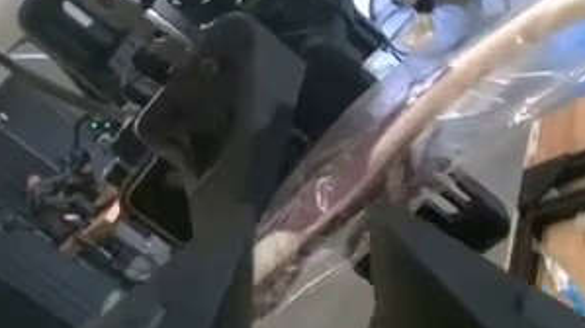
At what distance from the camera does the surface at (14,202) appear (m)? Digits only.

4.100

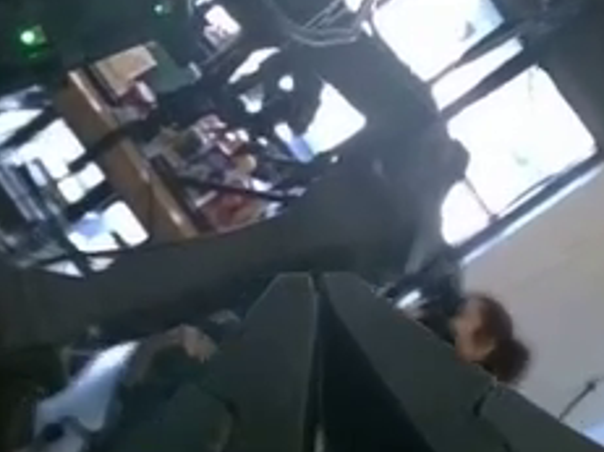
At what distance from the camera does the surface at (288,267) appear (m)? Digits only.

0.568

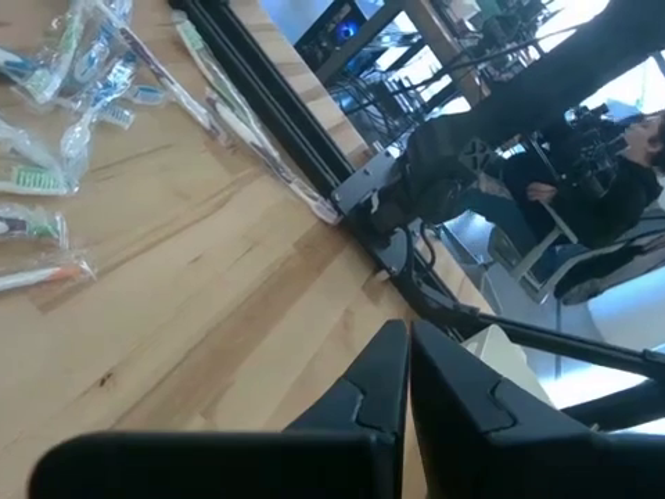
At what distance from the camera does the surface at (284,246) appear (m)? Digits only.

0.457

